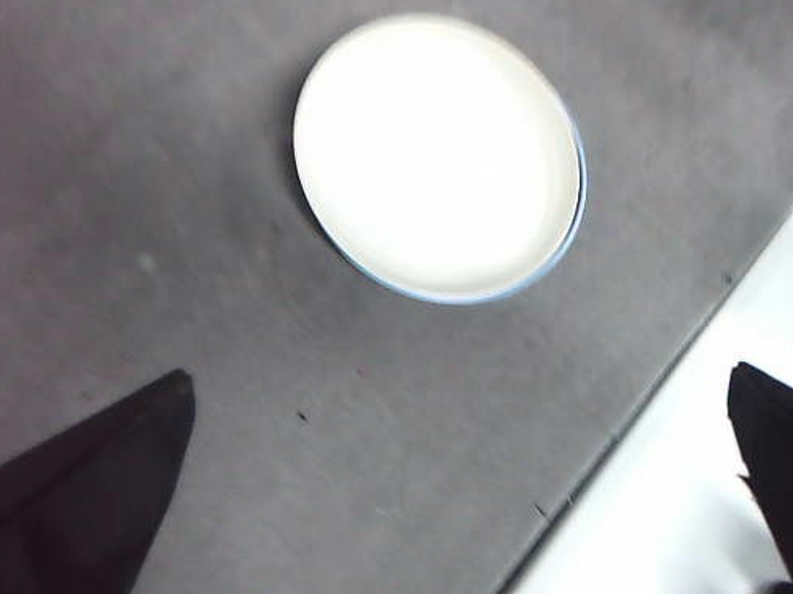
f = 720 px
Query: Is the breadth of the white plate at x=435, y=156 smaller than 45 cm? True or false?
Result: true
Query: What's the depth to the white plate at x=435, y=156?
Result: 51.5 cm.
